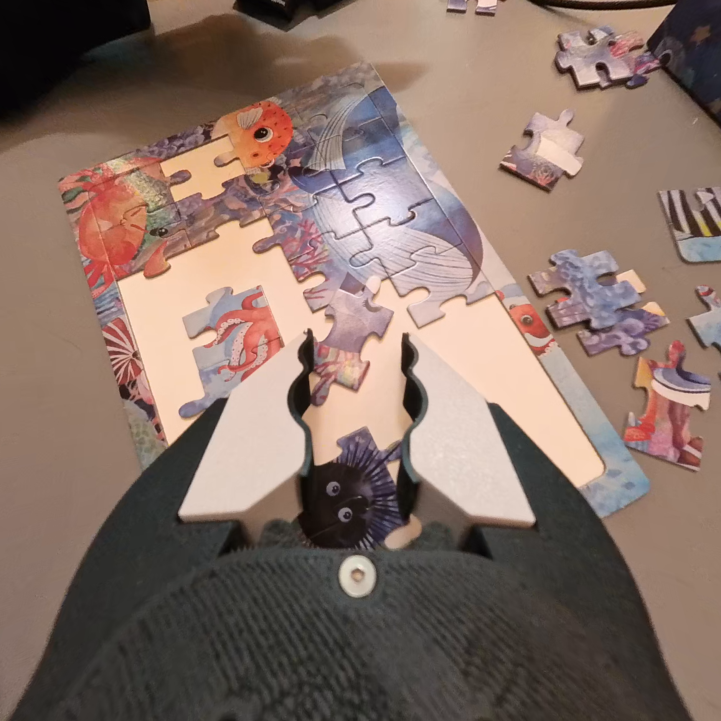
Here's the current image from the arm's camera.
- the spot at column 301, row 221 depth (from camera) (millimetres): 183
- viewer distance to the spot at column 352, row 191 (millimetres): 187
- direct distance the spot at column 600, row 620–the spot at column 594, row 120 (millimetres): 266
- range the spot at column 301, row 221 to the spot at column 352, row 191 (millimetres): 37
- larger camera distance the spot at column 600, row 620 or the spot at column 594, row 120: spot at column 594, row 120
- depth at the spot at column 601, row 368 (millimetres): 159
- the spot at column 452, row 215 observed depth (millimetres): 182
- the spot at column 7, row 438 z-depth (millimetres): 158
